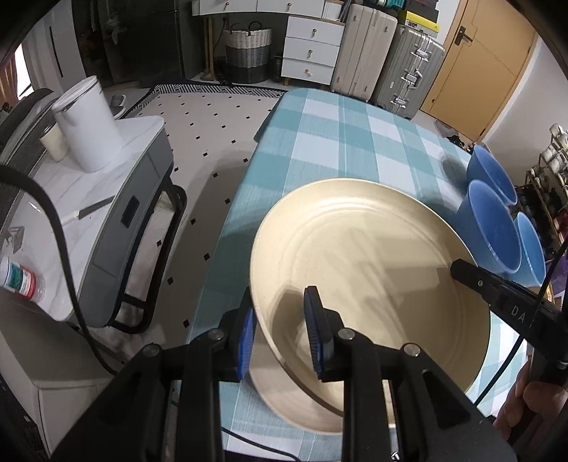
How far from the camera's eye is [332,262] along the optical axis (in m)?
0.16

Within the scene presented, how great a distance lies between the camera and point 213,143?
927 mm

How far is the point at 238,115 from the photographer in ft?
3.44

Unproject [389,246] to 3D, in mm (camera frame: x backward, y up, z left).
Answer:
(-170, -9, -92)

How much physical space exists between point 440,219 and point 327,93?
437mm

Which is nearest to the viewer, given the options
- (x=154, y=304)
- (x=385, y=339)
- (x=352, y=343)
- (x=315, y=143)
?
(x=352, y=343)

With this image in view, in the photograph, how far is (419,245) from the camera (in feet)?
0.56

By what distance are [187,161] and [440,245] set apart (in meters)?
0.96

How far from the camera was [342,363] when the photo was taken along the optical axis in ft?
0.21

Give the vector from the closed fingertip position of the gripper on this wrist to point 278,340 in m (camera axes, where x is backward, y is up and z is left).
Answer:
(0.025, -0.020, 0.002)

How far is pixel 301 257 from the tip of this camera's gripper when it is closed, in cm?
3.1

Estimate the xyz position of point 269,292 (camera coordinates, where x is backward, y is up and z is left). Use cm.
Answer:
(-12.3, -3.2, 0.7)

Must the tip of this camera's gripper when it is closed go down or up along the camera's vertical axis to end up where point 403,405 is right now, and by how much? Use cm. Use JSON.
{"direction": "down", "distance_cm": 1.8}

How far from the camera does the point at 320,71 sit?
110.9 centimetres

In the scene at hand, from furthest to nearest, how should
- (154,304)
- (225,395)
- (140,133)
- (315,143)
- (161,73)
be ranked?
(161,73) > (154,304) > (140,133) > (315,143) > (225,395)

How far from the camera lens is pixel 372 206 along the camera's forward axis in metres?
0.19

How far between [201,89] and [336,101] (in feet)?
4.14

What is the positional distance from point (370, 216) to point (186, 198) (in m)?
0.74

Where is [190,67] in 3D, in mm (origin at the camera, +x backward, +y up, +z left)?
(-1171, 1268, 689)

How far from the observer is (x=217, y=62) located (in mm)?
1218

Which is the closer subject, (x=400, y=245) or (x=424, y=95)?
(x=400, y=245)

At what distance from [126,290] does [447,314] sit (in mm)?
814

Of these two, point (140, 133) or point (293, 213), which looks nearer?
point (293, 213)

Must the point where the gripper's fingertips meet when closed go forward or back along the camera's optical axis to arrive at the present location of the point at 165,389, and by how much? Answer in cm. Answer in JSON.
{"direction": "back", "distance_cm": 7.8}

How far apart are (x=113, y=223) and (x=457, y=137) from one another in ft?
6.70

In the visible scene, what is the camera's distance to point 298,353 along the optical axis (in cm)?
11.0

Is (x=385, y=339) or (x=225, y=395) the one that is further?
(x=225, y=395)
